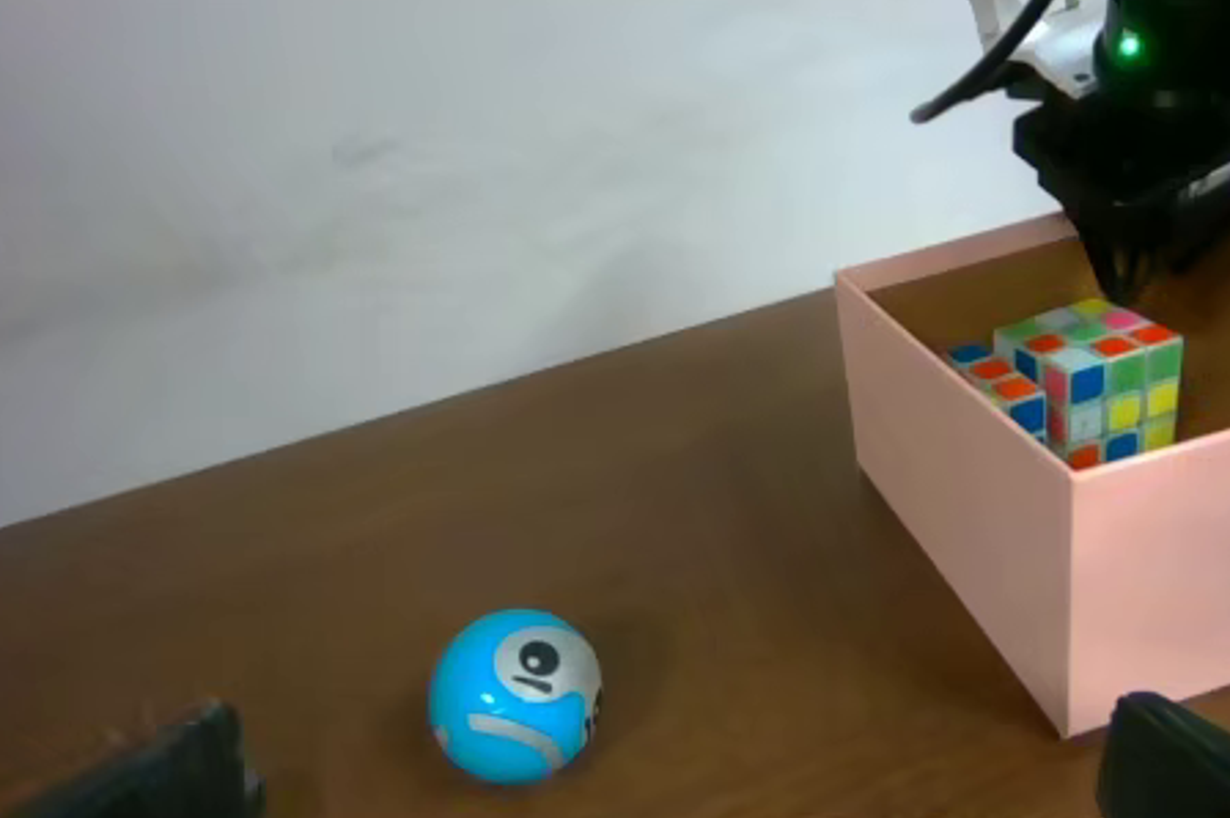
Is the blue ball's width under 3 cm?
No.
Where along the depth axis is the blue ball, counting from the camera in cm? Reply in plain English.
In this image, the depth of the blue ball is roughly 29 cm.
